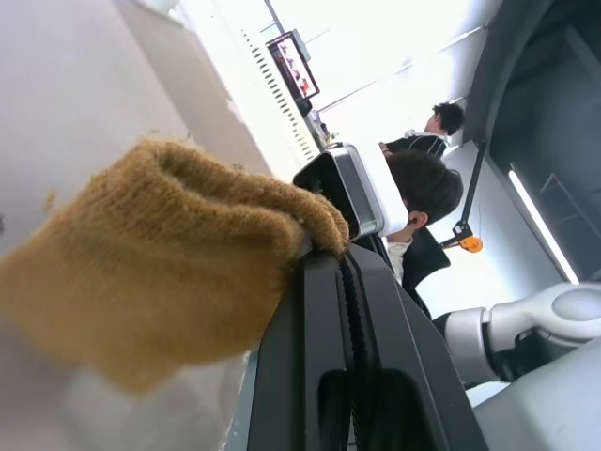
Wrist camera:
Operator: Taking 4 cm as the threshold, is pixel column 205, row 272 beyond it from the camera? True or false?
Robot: True
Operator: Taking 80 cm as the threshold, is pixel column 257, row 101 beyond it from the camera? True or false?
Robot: False
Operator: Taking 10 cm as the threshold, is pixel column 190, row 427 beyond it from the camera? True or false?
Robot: True
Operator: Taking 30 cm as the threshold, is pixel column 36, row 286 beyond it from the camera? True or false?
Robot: False
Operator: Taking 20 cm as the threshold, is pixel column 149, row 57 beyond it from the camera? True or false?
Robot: True
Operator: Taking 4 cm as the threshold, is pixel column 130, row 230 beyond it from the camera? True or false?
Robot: True
